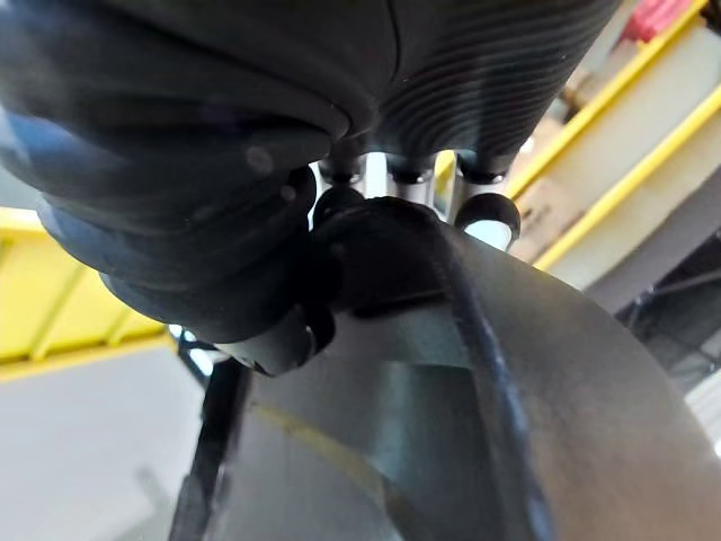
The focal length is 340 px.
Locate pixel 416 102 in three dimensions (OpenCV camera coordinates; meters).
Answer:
(0.016, -0.045, 0.083)

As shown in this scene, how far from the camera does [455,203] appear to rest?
0.463 feet

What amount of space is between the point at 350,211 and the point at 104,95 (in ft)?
0.20

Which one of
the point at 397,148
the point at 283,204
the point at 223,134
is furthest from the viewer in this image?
the point at 397,148

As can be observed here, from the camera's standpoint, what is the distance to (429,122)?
3.62 inches

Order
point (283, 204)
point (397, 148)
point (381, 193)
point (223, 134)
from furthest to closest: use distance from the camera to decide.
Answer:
point (381, 193), point (397, 148), point (283, 204), point (223, 134)

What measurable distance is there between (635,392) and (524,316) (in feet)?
0.09

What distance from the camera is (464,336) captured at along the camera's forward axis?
0.203ft

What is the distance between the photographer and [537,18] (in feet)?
0.20

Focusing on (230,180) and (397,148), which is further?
(397,148)

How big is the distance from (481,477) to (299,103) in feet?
0.35

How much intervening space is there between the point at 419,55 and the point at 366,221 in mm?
38

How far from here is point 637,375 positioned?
0.240ft

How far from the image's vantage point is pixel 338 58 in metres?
0.05

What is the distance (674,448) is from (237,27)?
0.10 metres

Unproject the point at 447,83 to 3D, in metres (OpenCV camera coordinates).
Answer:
(0.022, -0.046, 0.078)

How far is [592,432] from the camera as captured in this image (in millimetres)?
55

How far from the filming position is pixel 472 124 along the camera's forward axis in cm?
9.5

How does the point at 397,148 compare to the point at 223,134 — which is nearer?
the point at 223,134

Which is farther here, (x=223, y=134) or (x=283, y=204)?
(x=283, y=204)

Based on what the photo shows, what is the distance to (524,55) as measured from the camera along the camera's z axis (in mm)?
71

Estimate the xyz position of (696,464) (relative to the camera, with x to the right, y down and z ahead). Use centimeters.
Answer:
(6.5, 3.4, 6.3)
